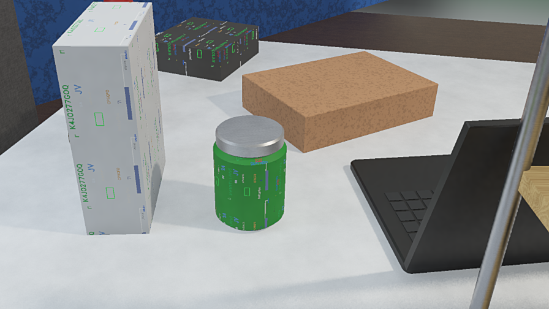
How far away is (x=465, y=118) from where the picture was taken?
830 millimetres

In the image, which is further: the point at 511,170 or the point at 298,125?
the point at 298,125

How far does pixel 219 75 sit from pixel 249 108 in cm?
13.4

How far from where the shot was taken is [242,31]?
1.01 meters

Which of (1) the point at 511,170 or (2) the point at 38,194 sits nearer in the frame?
(1) the point at 511,170

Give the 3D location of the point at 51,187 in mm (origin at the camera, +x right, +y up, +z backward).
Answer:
(-263, -39, -637)

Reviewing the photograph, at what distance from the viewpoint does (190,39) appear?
96.1 centimetres

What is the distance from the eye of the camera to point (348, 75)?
0.83 metres

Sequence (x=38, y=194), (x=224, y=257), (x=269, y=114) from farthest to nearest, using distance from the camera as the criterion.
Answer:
(x=269, y=114), (x=38, y=194), (x=224, y=257)

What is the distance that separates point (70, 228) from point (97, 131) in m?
0.13

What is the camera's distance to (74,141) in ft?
1.66

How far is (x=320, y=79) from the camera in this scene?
2.660ft

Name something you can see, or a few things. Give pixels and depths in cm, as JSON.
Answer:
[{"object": "jar", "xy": [249, 172], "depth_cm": 53.0}, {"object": "box", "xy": [338, 98], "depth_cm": 75.0}]

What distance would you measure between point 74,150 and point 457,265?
1.251 ft

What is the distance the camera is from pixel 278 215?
1.889 ft

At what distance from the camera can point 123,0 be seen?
2.368 ft

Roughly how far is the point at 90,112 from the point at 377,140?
41.2 cm

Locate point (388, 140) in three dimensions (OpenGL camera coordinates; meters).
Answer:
(0.160, 0.020, -0.762)
